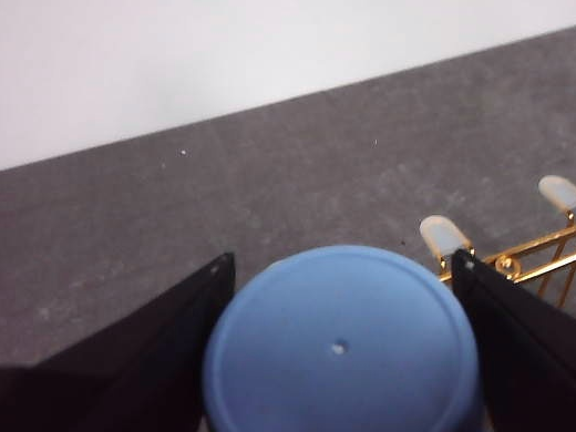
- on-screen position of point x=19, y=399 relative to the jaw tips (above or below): below
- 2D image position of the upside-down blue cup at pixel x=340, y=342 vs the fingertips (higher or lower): lower
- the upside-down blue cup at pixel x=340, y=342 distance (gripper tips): 4 centimeters
